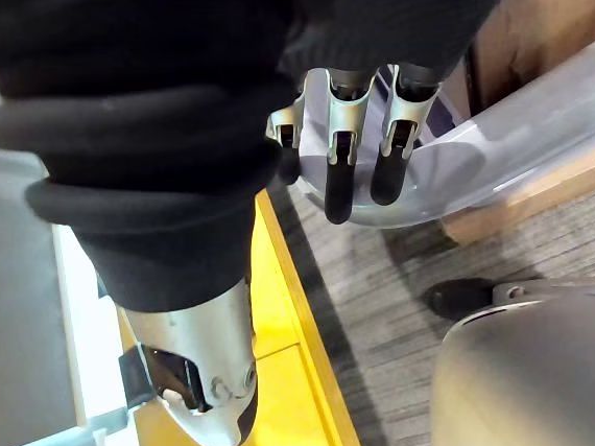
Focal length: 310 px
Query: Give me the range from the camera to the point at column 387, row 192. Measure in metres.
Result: 0.127 metres
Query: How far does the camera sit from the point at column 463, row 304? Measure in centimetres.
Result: 55.8 centimetres
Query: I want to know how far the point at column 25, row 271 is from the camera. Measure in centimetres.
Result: 94.2 centimetres
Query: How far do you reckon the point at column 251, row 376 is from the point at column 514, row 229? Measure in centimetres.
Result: 58.8 centimetres
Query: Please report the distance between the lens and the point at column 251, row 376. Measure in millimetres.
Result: 83 millimetres
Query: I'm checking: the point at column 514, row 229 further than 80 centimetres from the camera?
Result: No
